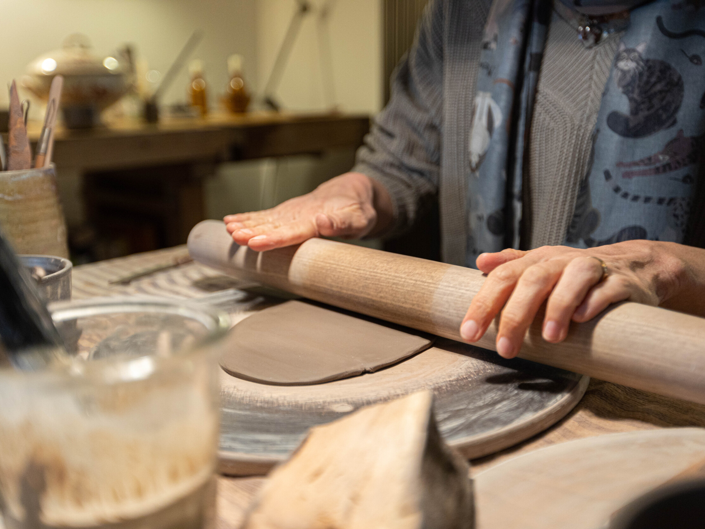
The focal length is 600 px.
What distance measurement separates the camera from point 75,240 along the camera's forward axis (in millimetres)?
2594

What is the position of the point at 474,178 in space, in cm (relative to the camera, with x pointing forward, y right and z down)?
(123, 25, -18)

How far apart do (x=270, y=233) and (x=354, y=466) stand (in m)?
0.56

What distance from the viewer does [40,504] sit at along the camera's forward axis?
0.28 meters

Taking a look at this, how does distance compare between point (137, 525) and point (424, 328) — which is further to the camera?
point (424, 328)

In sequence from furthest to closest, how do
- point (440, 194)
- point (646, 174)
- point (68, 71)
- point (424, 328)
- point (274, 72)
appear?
point (274, 72), point (68, 71), point (440, 194), point (646, 174), point (424, 328)

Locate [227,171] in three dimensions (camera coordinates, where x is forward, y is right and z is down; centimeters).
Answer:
(385, -80, -59)

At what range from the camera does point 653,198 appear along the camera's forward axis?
1.00 m

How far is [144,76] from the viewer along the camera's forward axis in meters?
2.97

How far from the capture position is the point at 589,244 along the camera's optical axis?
108 centimetres

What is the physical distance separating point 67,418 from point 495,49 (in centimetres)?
112

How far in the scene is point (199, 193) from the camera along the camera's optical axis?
9.03 ft

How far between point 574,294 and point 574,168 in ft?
1.99

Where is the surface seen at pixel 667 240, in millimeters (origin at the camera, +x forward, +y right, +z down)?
(1008, 531, -41)

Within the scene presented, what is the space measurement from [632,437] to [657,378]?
0.07 metres

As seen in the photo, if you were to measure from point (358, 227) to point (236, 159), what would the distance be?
1.82 meters

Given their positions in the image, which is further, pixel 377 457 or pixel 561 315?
pixel 561 315

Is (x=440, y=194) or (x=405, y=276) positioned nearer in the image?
(x=405, y=276)

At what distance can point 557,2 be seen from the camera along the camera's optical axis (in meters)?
1.12

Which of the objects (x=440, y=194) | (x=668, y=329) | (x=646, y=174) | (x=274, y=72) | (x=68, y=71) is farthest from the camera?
(x=274, y=72)

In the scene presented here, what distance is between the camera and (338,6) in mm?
3227

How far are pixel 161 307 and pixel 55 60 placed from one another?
7.31 ft

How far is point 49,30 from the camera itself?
120 inches
